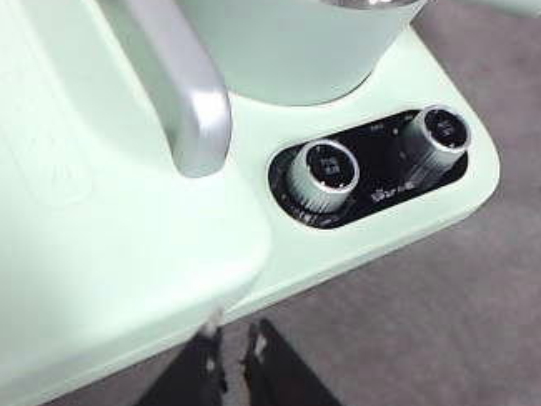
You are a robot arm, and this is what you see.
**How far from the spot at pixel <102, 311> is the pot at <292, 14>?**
Roughly 16.4 centimeters

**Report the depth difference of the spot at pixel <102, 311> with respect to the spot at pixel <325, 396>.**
Roughly 19.2 centimeters

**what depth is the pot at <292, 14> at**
Roughly 35.3 centimeters

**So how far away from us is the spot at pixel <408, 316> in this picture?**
Roughly 44.3 centimeters

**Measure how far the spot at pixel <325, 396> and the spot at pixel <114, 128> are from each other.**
Roughly 25.0 centimeters

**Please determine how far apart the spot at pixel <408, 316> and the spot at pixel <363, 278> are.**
Roughly 3.3 centimeters

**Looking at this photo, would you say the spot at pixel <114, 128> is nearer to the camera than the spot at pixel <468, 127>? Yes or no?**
Yes

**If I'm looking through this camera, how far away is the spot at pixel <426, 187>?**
Roughly 41.6 centimeters

